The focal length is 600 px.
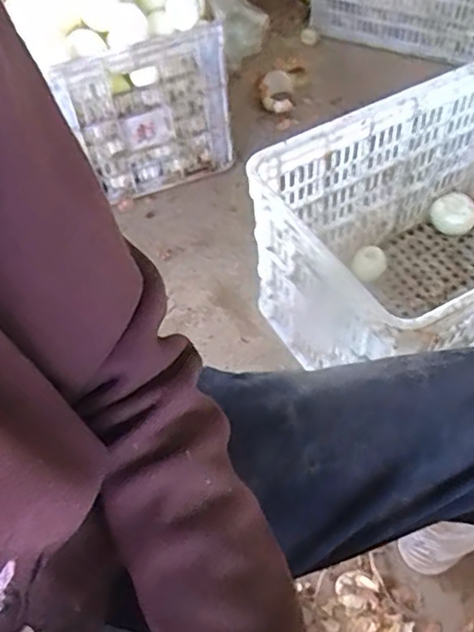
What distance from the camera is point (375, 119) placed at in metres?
0.889

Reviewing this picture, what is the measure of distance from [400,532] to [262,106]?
3.723 feet

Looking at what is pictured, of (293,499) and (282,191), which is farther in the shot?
(282,191)

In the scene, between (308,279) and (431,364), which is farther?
(308,279)

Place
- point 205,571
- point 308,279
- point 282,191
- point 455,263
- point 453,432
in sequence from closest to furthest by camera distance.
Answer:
point 205,571, point 453,432, point 308,279, point 282,191, point 455,263

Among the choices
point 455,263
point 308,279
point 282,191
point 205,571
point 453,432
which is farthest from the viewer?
point 455,263

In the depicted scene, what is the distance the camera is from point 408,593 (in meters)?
0.717

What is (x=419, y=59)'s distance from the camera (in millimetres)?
1351

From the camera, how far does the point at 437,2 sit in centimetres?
130.4

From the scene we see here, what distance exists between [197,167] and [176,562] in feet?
3.475

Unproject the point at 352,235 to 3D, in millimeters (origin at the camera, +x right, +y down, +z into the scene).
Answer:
(201, -132, 1043)

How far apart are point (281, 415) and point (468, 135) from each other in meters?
0.801

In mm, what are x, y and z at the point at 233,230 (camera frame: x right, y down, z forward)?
(-3, -152, 1144)

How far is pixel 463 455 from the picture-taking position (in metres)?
0.351

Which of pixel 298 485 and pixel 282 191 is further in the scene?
pixel 282 191

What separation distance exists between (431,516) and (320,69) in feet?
4.434

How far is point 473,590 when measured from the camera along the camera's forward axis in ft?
2.338

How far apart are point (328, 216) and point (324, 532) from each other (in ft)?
2.214

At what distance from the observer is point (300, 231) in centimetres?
75.2

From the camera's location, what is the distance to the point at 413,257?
104.0cm

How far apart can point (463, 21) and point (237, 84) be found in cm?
48.3

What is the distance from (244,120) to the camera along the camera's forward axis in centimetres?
137.4

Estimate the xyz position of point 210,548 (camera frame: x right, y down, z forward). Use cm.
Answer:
(-1.1, 10.3, 25.5)
